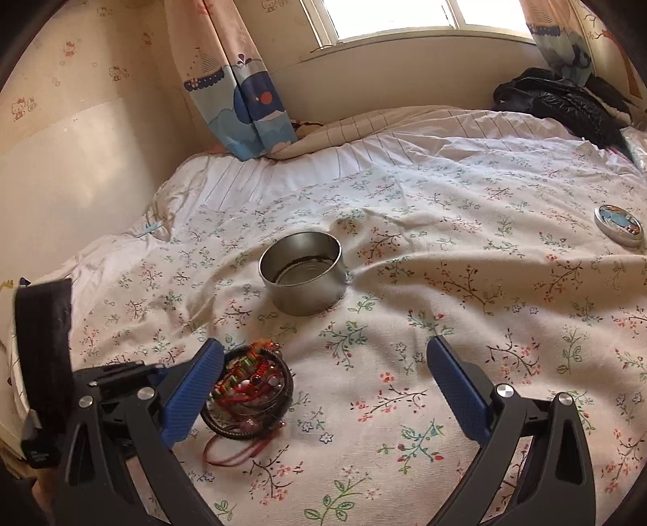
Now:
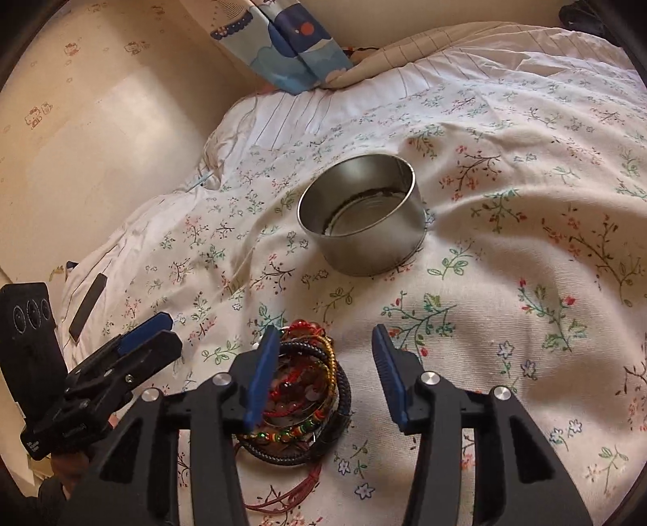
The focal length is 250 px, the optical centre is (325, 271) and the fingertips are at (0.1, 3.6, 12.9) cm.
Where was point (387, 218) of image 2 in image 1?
[320, 277]
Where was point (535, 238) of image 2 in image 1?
[419, 285]
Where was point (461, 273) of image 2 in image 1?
[370, 309]
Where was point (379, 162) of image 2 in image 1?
[316, 238]
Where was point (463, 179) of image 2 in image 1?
[373, 250]
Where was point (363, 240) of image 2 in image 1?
[303, 291]
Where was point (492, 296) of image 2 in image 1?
[390, 320]
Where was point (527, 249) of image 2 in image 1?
[412, 291]
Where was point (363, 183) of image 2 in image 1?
[303, 252]
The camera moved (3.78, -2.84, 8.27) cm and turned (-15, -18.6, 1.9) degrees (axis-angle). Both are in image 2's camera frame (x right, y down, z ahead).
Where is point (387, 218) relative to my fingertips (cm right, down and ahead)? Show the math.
In image 1: (320, 277)
Lens distortion: too large to triangulate
Depth ≈ 15.4 cm
Right of the camera ≈ 4.0 cm
Down from the camera ≈ -3.4 cm
From the fingertips = (right, down, depth) − fingertips = (4.0, -3.4, 15.4) − (0.1, 3.6, 12.9) = (3.9, -7.0, 2.5) cm
If I closed now, would that point be between the fingertips? no
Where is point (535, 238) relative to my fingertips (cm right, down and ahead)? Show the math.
In image 1: (419, 285)
Lens distortion: too large to triangulate
Depth ≈ 11.2 cm
Right of the camera ≈ 13.1 cm
Down from the camera ≈ -2.0 cm
From the fingertips = (right, down, depth) − fingertips = (13.1, -2.0, 11.2) − (0.1, 3.6, 12.9) = (13.0, -5.6, -1.7) cm
If I closed now, would that point be between the fingertips? no
